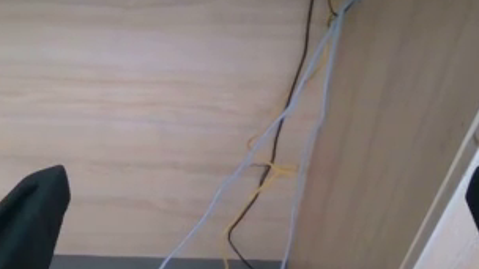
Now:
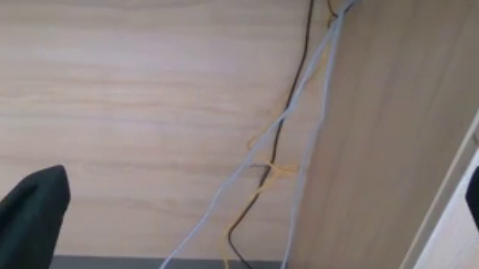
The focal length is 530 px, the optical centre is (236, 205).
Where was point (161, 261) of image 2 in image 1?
[161, 261]
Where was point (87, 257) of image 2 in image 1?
[86, 256]
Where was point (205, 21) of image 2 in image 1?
[205, 20]
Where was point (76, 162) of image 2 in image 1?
[76, 162]
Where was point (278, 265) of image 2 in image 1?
[277, 264]
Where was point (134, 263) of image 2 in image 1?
[134, 262]
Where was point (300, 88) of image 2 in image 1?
[300, 88]
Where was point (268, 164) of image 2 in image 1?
[268, 163]
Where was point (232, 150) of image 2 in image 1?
[232, 149]
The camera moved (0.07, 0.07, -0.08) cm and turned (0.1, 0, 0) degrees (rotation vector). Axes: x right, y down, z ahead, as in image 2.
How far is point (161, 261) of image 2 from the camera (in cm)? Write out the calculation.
Same point in image 1: (161, 261)
Lens distortion: small
Without the rotation = (161, 261) rotated by (-0.1, 0, 0) degrees = (161, 262)
Disparity in y = 262 − 261 = 1 px, too small to triangulate
Estimated depth ≈ 131.5 cm
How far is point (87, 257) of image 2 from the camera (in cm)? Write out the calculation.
Same point in image 1: (86, 256)
Lens distortion: small
Without the rotation = (86, 256) rotated by (-0.1, 0, 0) degrees = (86, 257)
Disparity in x = 86 − 87 = -1 px, too small to triangulate
Estimated depth ≈ 131.8 cm
